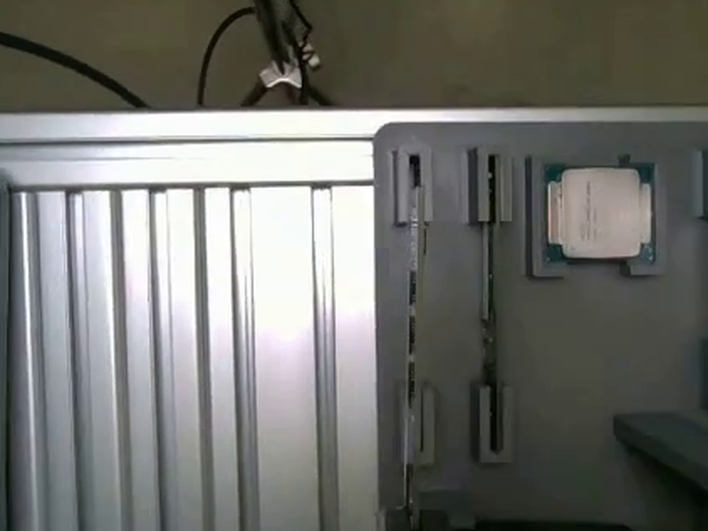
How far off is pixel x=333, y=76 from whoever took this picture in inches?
Around 46.6in
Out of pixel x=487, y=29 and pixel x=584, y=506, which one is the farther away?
Pixel x=487, y=29
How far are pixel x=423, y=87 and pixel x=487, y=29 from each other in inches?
Around 6.2in
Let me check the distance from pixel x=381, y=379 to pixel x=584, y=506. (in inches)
Around 4.7in
